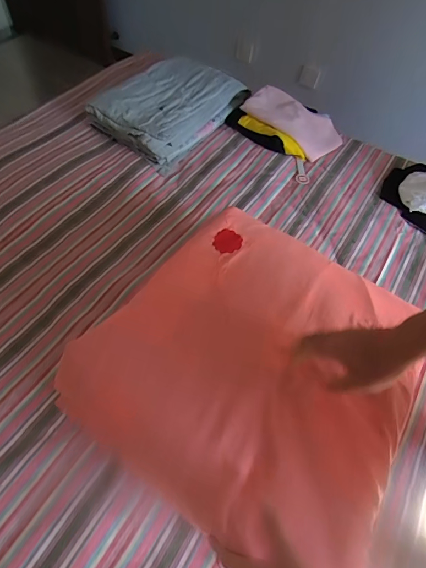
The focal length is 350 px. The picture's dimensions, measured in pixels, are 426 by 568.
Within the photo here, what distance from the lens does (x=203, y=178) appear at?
1026 mm

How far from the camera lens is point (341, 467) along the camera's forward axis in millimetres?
453

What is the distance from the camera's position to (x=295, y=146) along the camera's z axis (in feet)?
3.538

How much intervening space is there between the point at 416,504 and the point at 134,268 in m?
0.731

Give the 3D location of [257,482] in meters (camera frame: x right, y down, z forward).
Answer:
(0.056, 0.249, 0.432)

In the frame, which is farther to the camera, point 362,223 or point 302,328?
point 362,223

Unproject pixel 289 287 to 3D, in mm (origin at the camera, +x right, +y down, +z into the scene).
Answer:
(142, 6, 637)

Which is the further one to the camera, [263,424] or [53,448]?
[53,448]

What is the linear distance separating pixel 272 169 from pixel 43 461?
925 millimetres

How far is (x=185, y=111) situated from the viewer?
42.44 inches

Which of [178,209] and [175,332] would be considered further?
[178,209]

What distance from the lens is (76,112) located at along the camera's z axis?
1071 mm

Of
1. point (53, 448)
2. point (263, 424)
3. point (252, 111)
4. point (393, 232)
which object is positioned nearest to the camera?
point (263, 424)

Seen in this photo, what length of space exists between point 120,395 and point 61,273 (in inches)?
18.19

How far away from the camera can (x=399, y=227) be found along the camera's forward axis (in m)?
0.952

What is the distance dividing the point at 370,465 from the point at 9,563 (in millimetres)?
552

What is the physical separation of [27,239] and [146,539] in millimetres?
735

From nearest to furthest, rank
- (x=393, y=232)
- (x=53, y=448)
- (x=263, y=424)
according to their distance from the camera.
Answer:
(x=263, y=424) < (x=53, y=448) < (x=393, y=232)

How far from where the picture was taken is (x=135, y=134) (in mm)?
1000

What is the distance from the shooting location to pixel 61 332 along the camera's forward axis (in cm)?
73.2

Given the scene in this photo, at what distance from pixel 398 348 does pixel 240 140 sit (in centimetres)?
90.4

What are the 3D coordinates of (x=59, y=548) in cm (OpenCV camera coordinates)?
(-23.7, 40.9, 53.4)

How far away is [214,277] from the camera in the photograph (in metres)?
0.631
